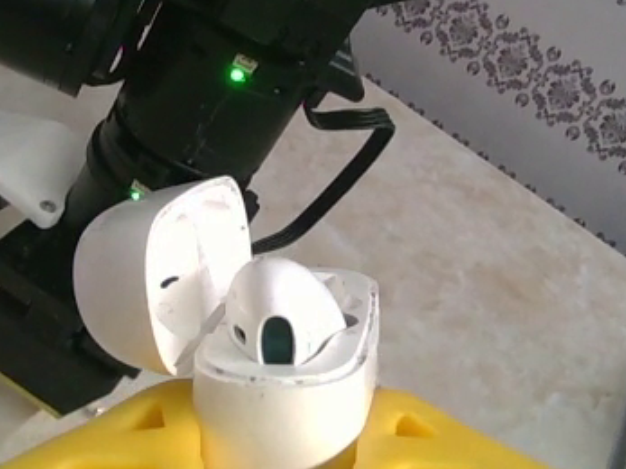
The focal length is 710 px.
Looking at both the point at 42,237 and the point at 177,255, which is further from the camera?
the point at 42,237

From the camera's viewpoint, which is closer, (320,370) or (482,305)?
(320,370)

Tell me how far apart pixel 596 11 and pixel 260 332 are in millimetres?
673

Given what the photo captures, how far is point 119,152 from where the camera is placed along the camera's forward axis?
9.32 inches

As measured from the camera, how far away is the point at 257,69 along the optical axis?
0.692 feet

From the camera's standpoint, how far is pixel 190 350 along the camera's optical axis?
0.284 ft

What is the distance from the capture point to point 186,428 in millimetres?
78

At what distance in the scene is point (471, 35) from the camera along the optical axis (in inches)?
28.51

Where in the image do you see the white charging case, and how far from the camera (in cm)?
(280, 437), 7.7 cm

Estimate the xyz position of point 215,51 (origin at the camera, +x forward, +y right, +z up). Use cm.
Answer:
(20.8, -2.9, 5.5)

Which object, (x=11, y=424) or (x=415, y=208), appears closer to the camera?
(x=11, y=424)

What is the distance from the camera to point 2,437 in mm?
305

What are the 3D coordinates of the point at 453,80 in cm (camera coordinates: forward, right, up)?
(75.1, 14.9, 16.4)

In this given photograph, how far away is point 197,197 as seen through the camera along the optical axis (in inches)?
3.83

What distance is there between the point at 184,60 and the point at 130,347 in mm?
146

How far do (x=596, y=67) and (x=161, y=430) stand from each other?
688 millimetres

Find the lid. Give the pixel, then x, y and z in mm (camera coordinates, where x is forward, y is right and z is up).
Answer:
[154,275], at (80, -18, -5)

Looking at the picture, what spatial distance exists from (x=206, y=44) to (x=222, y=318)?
13.5 cm

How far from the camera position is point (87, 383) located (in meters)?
0.271
